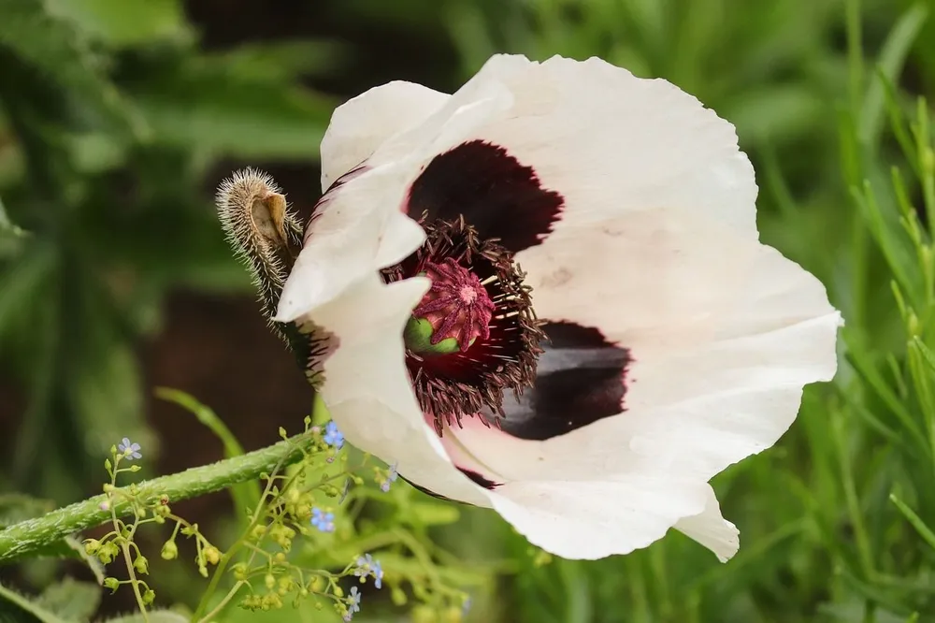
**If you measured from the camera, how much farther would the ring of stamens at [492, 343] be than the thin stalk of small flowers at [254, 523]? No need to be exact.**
Around 6 cm, I think.

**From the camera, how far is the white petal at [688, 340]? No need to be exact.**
Approximately 33 cm.

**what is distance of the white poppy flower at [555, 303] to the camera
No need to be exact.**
I'd say 35 cm.

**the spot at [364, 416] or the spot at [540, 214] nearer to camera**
The spot at [364, 416] is closer.

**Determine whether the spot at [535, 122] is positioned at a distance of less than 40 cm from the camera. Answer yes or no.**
yes

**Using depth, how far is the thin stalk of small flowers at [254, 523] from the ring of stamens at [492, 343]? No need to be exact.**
The distance is about 8 cm.

